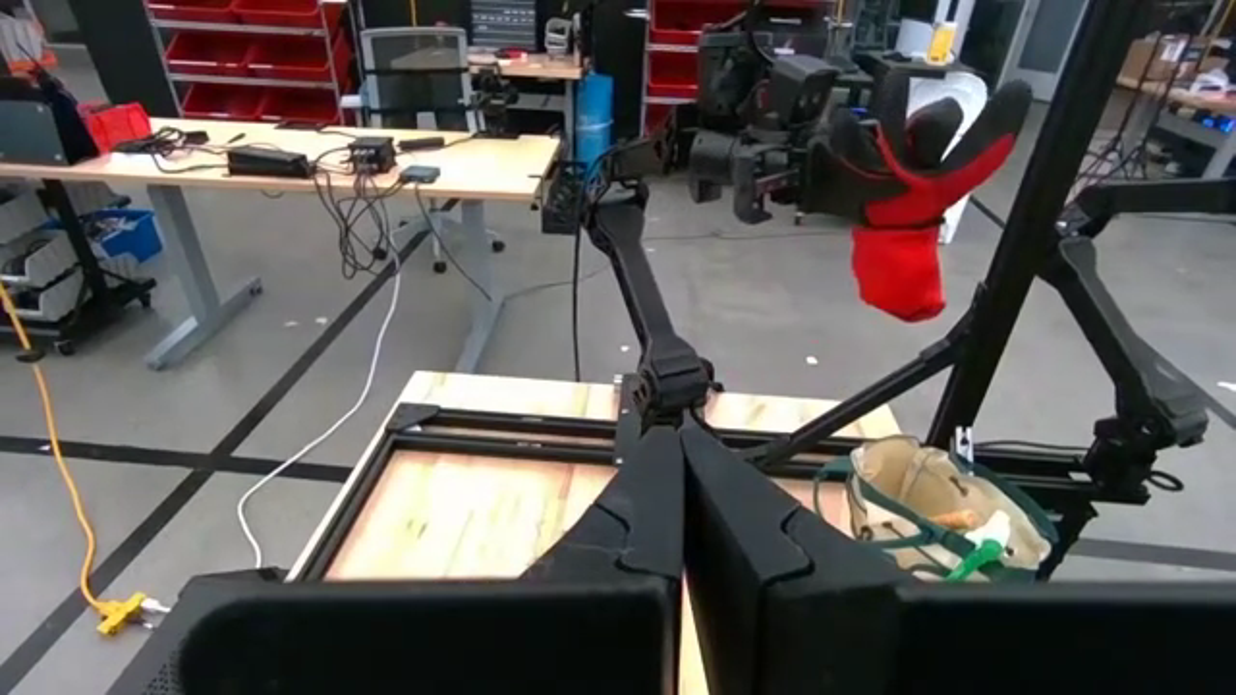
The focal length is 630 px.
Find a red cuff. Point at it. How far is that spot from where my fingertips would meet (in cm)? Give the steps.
Where the fingertips would meet: at (681, 462), depth ≈ 11.0 cm
Red cuff: at (895, 259), depth ≈ 47.5 cm
Ahead = object depth − fingertip depth = 47.5 − 11.0 = 36.5 cm
Right of the fingertips ≈ 19.7 cm
Down from the fingertips ≈ -9.0 cm
Straight-line distance = √(ahead² + right² + down²) = √(36.5² + 19.7² + (-9.0)²) = 42.4 cm
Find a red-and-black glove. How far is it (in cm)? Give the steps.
Location: (881, 166)
Opposite edges: (817, 137), (958, 199)
Apparent size = √((958 − 817)² + (199 − 137)²) = 154 px
Physical size ≈ 11.3 cm
Depth = focal length × physical size / apparent size = 630 × 11.3 / 154 = 46.2 cm
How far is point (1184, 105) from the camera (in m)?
4.25
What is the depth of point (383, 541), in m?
0.73
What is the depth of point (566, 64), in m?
4.13
